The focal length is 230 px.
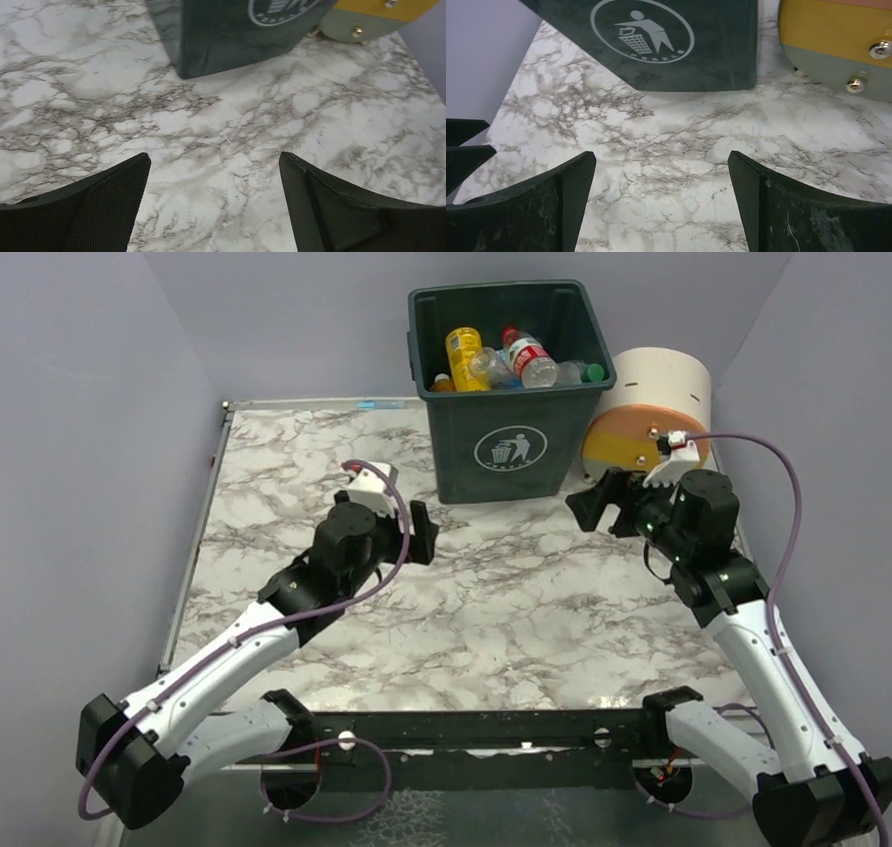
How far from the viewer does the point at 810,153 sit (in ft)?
1.135

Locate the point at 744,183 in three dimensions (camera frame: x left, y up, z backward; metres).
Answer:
(-0.039, -0.030, -0.120)

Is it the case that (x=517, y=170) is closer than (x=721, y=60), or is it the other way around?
(x=721, y=60)

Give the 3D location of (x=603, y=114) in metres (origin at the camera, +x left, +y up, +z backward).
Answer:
(0.158, 0.030, -0.531)

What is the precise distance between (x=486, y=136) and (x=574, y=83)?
345mm

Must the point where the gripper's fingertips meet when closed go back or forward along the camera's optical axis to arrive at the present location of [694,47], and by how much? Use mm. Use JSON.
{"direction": "forward", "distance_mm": 151}

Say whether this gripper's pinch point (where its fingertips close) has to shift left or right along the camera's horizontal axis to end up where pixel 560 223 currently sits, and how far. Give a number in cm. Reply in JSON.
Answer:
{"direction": "left", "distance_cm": 4.3}

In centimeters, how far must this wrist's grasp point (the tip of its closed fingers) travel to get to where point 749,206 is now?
6.3

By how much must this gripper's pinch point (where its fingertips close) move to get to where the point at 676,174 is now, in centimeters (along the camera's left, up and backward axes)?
(-1.7, -6.7, -26.7)

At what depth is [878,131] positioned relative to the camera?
0.323 m

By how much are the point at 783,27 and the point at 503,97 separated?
0.835 metres

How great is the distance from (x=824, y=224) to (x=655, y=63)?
1.089 ft

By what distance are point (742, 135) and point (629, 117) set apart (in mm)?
241

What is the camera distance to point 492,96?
28.31 inches

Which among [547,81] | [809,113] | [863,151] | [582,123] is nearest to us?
[863,151]

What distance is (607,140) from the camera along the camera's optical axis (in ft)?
1.642

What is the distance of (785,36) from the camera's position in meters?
0.302

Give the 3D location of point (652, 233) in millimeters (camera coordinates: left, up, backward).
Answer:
(31, -184, -395)

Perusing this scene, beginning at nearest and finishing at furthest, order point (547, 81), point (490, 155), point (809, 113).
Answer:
point (490, 155), point (809, 113), point (547, 81)

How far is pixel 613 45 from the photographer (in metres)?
0.326

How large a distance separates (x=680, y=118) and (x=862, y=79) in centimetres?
28.4

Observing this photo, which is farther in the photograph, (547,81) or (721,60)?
(547,81)

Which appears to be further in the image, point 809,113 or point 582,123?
point 582,123

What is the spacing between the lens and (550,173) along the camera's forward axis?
0.105m

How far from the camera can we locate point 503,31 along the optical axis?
72.2 centimetres

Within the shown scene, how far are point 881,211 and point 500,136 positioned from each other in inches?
31.82

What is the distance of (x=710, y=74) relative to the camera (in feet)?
1.214
